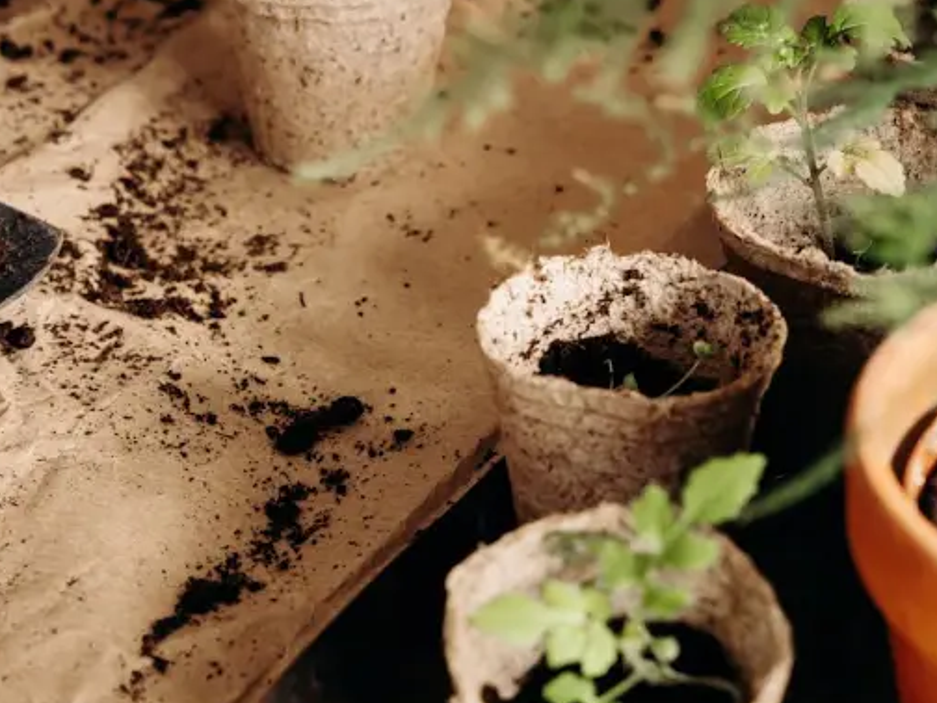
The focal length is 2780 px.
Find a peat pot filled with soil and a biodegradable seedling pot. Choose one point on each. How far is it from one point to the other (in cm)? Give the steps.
Peat pot filled with soil: pixel (820, 270), depth ≈ 54.4 cm
Biodegradable seedling pot: pixel (623, 423), depth ≈ 50.7 cm
Gap in the image plane ≈ 4.8 cm
Depth gap = 54.4 − 50.7 = 3.7 cm
Distance = √(gap in the image plane² + depth gap²) = √(4.8² + 3.7²) = 6.1 cm
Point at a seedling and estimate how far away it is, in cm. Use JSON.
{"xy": [798, 95], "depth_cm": 57.0}
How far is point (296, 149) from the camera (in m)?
0.66
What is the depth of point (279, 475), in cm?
57.6
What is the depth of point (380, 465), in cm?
57.8
